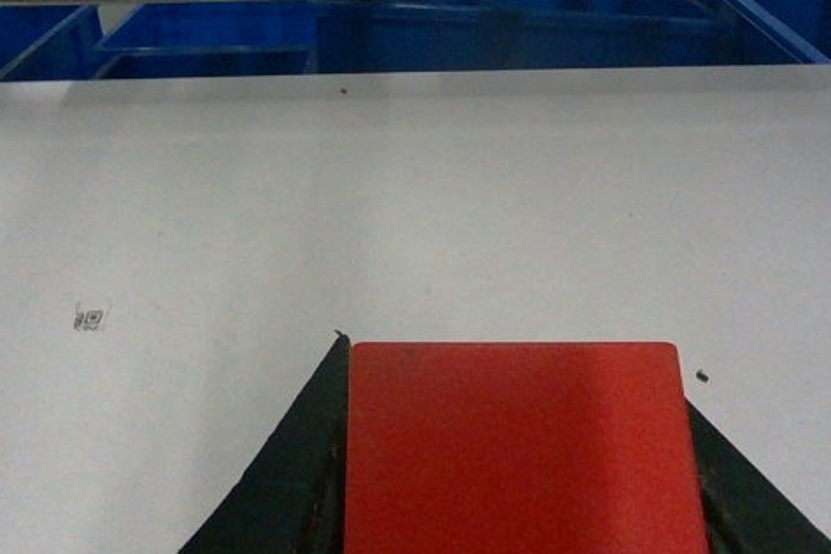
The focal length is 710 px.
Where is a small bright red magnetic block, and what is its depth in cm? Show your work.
Location: (525, 479)
Edges: (348, 477), (696, 477)
Size in pixels = 696 − 348 = 348 px
Physical size ≈ 3.4 cm
Depth = focal length × physical size / size in pixels = 710 × 3.4 / 348 = 6.9 cm
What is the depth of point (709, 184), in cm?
43.9
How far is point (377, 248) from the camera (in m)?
0.394
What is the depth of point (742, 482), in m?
0.069
